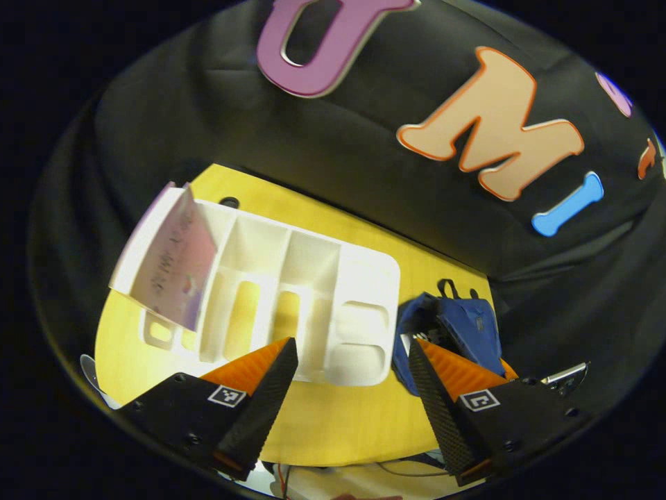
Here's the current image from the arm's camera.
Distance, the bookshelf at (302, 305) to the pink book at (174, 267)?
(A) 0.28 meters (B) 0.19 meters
(A)

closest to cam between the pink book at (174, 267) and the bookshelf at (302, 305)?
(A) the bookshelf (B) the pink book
(B)

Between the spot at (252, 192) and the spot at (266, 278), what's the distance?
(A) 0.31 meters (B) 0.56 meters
(A)

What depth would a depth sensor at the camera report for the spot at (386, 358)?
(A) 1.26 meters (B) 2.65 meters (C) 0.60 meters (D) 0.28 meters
(D)

